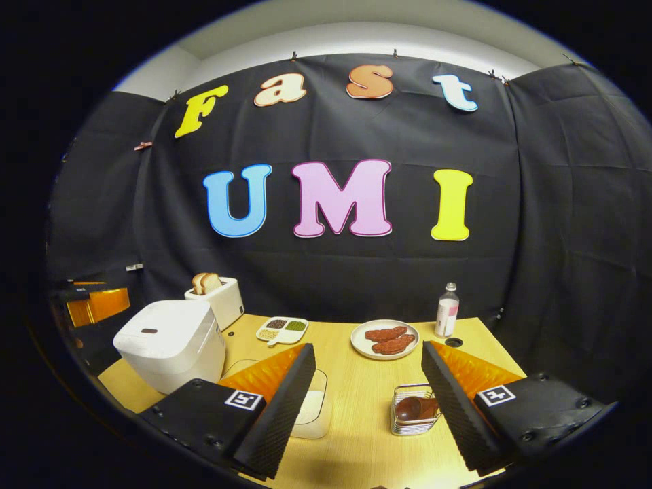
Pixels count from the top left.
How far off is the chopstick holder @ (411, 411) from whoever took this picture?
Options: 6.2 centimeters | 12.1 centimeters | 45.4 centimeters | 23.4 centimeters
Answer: 23.4 centimeters
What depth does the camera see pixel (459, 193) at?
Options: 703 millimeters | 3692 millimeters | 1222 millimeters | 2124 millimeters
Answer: 703 millimeters
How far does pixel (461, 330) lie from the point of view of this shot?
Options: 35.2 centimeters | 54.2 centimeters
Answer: 54.2 centimeters
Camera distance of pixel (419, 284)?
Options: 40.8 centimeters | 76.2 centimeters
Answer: 76.2 centimeters
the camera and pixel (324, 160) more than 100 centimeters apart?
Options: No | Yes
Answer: No
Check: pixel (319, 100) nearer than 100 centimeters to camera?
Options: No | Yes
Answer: Yes
